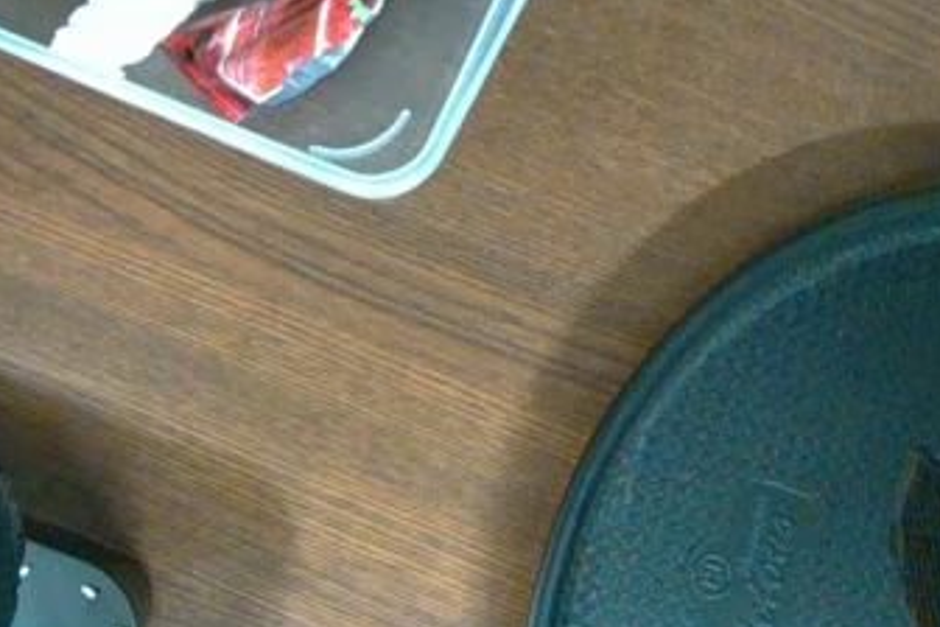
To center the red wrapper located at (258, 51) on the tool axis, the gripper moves 7 cm to the left and 2 cm down.
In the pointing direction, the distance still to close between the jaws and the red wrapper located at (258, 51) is 21 cm.
